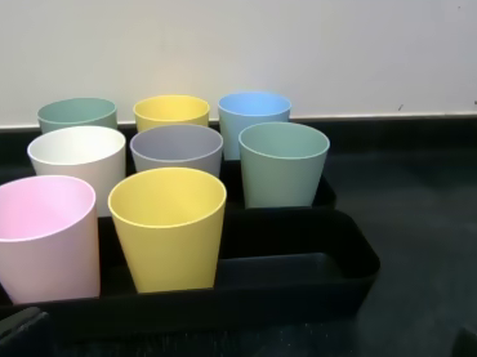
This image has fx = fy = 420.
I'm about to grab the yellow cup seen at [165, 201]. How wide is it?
6.3 centimetres.
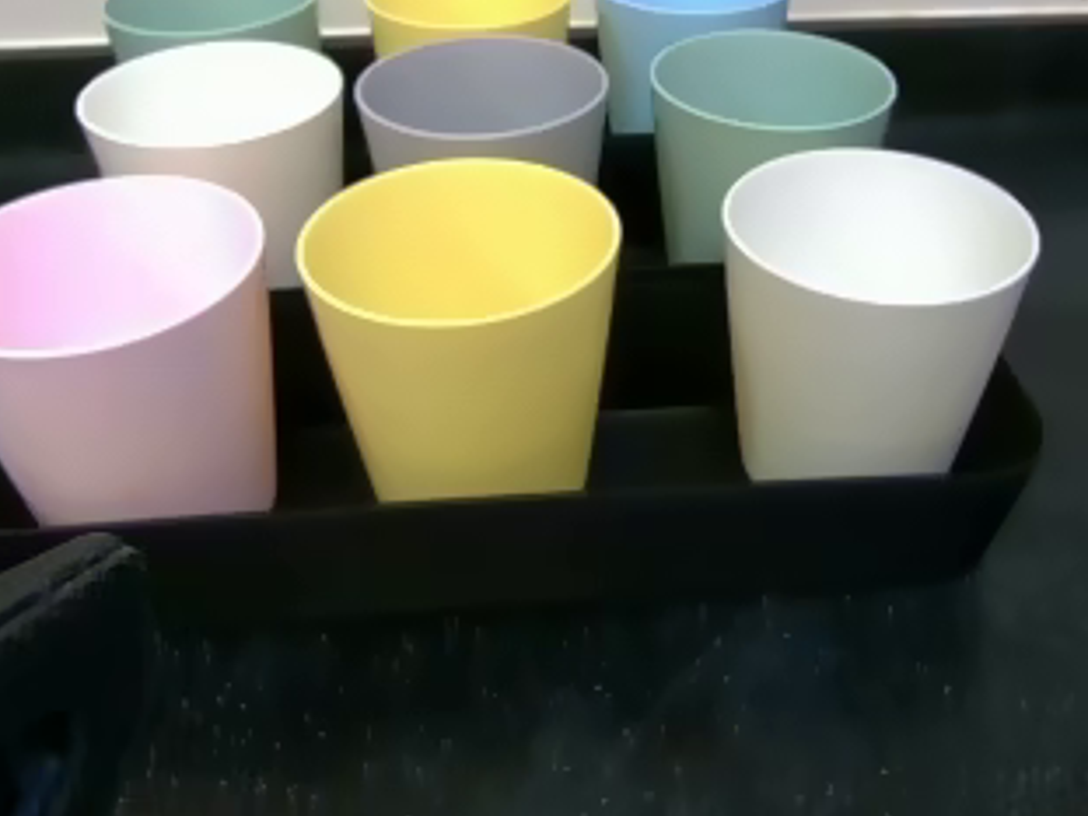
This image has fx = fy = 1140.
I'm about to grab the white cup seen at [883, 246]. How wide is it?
6.4 centimetres.
